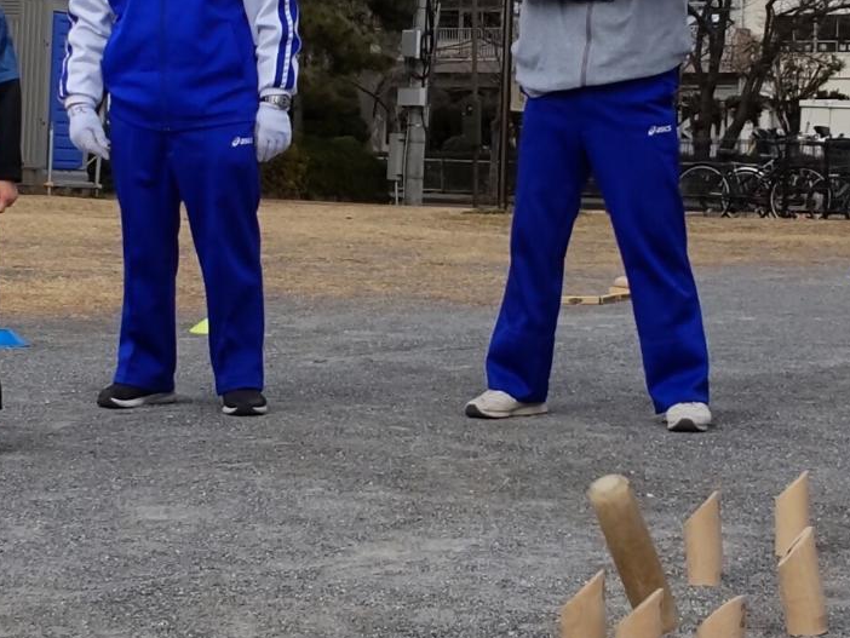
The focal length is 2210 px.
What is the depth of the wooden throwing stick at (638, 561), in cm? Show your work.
Edges: (605, 476), (664, 630)
Physical size ~ 25.2 cm
Size in the image = sqrt((664 - 605)**2 + (630 - 476)**2) = 165 px
Distance from the camera = focal length * physical size / size in the image = 2210 * 25.2 / 165 = 337.5 cm
